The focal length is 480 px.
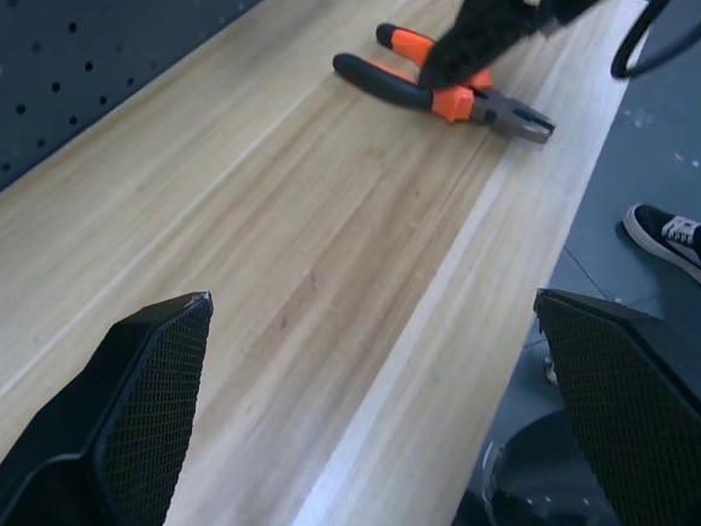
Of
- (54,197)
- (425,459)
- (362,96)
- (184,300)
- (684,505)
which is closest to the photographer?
(684,505)

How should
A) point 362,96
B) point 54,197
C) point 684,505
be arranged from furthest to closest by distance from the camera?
point 362,96 > point 54,197 > point 684,505

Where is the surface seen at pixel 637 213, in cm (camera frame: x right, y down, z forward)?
(61.8, -10.8, 104.2)

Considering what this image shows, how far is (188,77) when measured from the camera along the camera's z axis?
0.348 m

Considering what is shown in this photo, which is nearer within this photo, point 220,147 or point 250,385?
point 250,385

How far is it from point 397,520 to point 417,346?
81 millimetres

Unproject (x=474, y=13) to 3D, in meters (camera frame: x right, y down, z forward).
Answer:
(0.066, -0.133, 0.254)

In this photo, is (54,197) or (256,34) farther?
(256,34)

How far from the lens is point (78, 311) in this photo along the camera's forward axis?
0.237 meters

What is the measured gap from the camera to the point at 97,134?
30.7 cm

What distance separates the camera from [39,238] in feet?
0.847

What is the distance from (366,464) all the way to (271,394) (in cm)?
5.4

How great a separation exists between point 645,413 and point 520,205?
24.7 cm

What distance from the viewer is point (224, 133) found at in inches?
12.49

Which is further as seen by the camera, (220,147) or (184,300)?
(220,147)

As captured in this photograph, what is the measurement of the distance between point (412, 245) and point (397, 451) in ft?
0.381

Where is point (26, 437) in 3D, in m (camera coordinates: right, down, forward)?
(-0.040, 0.022, 0.058)

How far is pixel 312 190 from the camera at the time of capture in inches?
11.70

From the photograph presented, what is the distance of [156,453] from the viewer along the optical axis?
0.071 metres

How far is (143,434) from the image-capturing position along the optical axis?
0.220 feet

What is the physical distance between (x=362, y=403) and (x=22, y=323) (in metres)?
0.172

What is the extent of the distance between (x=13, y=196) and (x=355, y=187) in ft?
0.664

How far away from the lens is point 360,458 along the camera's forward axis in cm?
21.4
